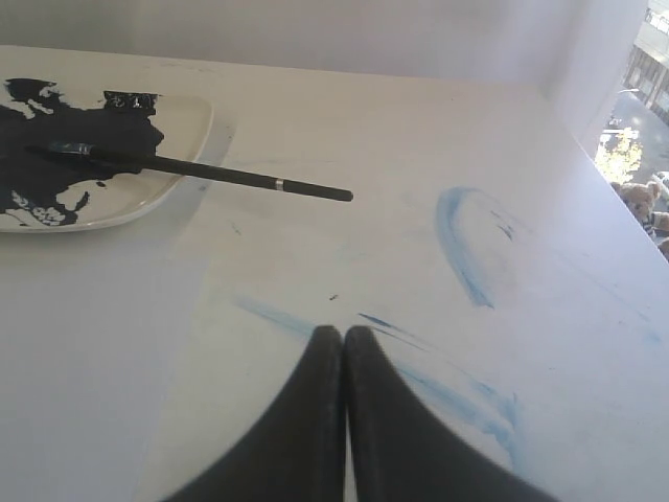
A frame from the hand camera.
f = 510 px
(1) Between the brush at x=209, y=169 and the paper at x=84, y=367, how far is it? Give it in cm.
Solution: About 17.6 centimetres
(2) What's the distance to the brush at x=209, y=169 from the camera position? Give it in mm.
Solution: About 410 millimetres
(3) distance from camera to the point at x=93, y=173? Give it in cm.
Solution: About 44.5 centimetres
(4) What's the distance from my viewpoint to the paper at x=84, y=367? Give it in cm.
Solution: About 29.3 centimetres
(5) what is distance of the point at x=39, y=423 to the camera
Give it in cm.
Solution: About 26.4 centimetres
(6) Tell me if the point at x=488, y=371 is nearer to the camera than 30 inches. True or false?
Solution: True
